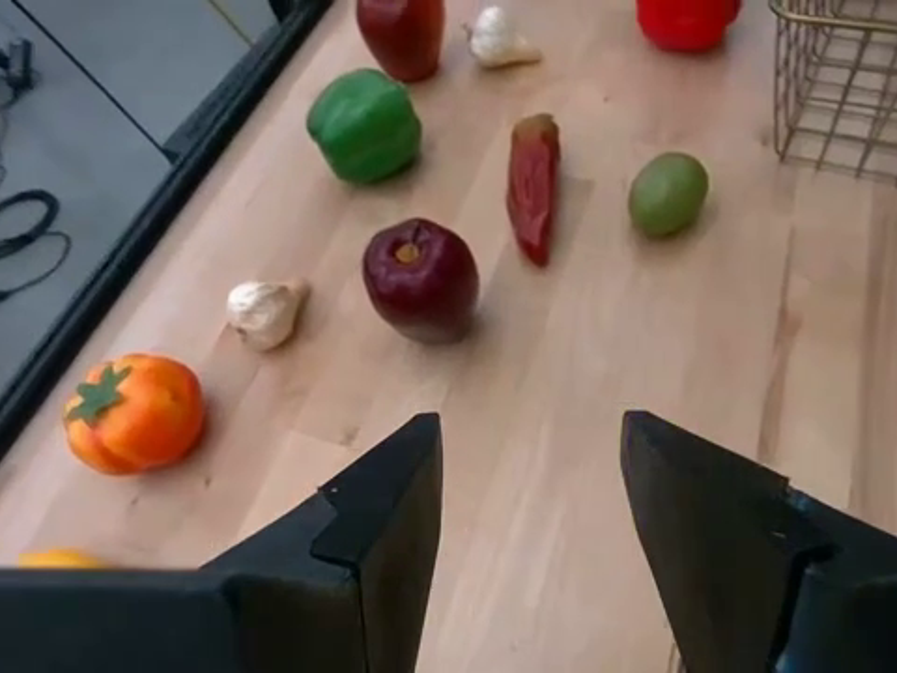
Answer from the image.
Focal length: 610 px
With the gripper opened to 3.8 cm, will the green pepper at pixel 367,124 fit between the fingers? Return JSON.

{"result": false}

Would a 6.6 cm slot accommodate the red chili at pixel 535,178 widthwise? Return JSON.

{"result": true}

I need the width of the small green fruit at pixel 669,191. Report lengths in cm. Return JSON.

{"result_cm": 5.0}

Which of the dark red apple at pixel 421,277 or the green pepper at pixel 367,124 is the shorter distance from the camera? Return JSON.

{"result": "dark red apple"}

